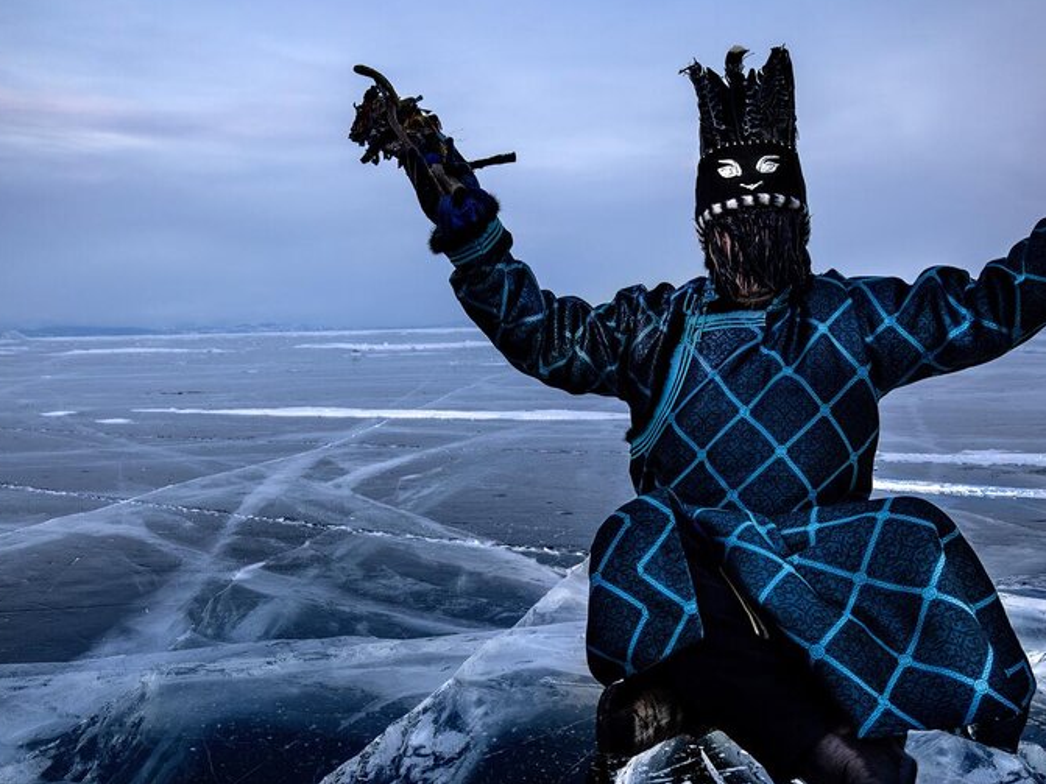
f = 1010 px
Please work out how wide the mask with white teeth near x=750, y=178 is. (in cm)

About 19.5 cm.

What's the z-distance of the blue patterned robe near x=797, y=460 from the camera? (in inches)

About 69.6 in.

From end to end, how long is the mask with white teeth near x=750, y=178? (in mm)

About 461 mm.

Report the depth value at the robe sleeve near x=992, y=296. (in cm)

About 171.3 cm.

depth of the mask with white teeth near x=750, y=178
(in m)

About 1.805 m.

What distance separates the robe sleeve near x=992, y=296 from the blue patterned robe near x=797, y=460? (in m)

About 0.419 m.

